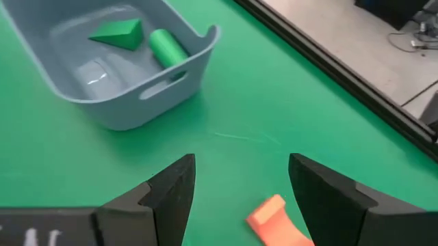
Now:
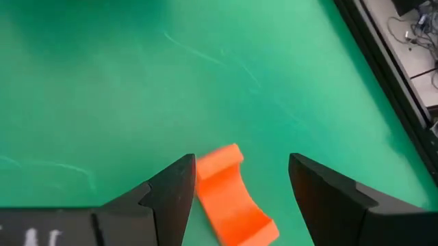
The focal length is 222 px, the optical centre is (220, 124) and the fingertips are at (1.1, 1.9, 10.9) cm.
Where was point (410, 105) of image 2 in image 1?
[412, 128]
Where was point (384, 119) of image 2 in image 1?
[398, 146]
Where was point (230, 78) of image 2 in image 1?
[260, 147]
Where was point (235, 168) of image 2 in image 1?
[281, 211]
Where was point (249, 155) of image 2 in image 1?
[290, 200]
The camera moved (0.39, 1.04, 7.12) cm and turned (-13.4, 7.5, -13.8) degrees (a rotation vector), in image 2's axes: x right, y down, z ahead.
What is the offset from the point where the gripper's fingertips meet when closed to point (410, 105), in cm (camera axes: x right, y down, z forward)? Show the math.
Match in image 1: (412, 128)
Lens distortion: small
With the camera's turn undone = (412, 128) rotated by (13.4, -7.5, 13.8) degrees = (366, 117)
Disparity in x = 366 - 410 = -44 px
Pixels from centre = 366 - 220 = 146 px
Depth = (focal length * move right - pixels from centre * move ahead) / disparity = (222 * 0.39 - 146 * 7.12) / (-44) = (86.58 - 1039.52) / (-44) = -952.94 / (-44) = 21.7 cm
Right of the camera: about 18.9 cm
Down from the camera: about -1.8 cm
From the fingertips = (right, down, depth) - fingertips = (18.9, -1.8, 21.7) - (1.1, 1.9, 10.9) = (17.8, -3.7, 10.8) cm
Between the fingers? no
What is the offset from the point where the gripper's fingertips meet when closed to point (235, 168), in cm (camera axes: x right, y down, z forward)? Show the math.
Match in image 1: (281, 211)
Lens distortion: small
With the camera's turn undone = (281, 211) rotated by (13.4, -7.5, 13.8) degrees = (233, 162)
Disparity in y = 162 - 168 = -6 px, too small to triangulate
Depth: about 13.0 cm
Right of the camera = (x - centre x) * depth / focal length = (235 - 220) * 13.0 / 222 = 0.9 cm
Down from the camera = (y - centre y) * depth / focal length = (168 - 124) * 13.0 / 222 = 2.6 cm
From the fingertips = (right, down, depth) - fingertips = (0.9, 2.6, 13.0) - (1.1, 1.9, 10.9) = (-0.2, 0.7, 2.1) cm
Between the fingers? no
